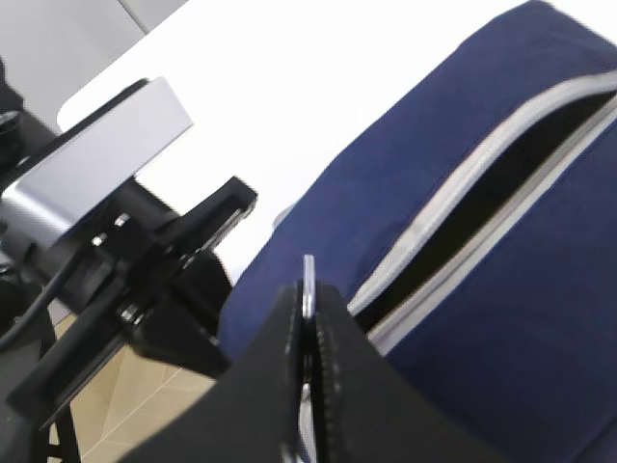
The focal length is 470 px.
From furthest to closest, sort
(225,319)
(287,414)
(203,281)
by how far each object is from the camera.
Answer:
(203,281)
(225,319)
(287,414)

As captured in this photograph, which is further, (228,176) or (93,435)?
(93,435)

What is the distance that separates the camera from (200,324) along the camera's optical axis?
21.9 cm

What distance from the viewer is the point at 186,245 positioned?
0.767 feet

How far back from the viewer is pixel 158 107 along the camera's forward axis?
185mm

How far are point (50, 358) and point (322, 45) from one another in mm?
460

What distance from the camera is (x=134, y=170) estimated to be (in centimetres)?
17.6

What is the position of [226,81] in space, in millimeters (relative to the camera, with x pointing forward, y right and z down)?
(593, -106, -165)

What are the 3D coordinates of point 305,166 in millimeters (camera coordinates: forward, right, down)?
(482, -6, -48)

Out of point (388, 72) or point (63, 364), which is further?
point (388, 72)

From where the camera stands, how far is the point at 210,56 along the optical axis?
0.629m

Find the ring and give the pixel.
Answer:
(308, 276)

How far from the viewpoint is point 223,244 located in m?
0.462

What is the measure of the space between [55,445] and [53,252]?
0.408m

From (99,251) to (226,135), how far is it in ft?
1.179

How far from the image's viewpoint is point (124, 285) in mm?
206

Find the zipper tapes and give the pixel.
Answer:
[443, 201]

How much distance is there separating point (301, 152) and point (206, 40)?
26.9 centimetres

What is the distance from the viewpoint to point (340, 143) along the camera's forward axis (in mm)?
480
